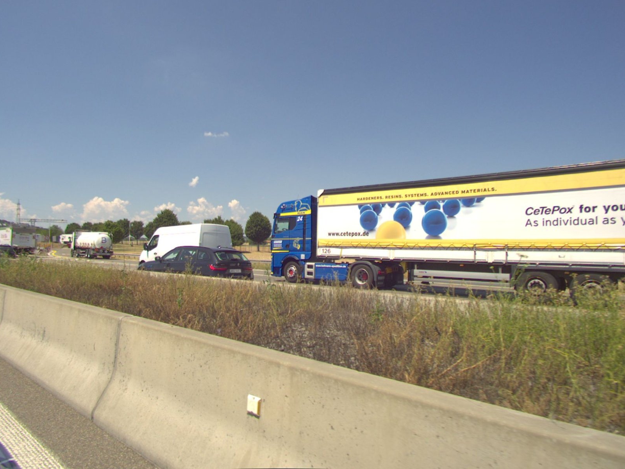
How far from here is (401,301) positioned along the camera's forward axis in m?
11.6

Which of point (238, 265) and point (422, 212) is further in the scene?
point (422, 212)

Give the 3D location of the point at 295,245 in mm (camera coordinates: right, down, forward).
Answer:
(-778, 485, 17416)

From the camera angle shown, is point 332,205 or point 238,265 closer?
point 238,265

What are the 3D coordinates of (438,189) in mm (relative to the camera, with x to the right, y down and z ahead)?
(4314, -1497, 13755)

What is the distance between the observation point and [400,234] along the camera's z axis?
1447 cm

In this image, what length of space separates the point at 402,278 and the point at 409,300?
2.95 metres

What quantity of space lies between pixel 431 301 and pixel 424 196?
3854 millimetres

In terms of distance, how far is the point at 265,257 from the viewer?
10.9m

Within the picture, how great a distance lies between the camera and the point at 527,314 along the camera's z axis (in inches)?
379

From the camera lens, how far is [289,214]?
1767cm

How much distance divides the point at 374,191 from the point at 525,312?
22.8 feet

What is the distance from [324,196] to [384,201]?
2848 mm

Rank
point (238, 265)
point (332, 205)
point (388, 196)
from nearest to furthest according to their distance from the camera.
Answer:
point (238, 265), point (388, 196), point (332, 205)

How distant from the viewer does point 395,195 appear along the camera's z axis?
14.7 metres

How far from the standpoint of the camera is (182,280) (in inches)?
282

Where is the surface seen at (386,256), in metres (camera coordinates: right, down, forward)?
(2.77, 0.79, 14.93)

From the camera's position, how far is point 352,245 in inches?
615

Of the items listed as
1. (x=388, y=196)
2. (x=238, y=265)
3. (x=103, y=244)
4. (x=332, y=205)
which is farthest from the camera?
(x=103, y=244)

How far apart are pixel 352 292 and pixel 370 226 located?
8.64 feet

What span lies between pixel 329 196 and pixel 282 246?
3067mm

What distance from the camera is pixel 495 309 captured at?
10427mm
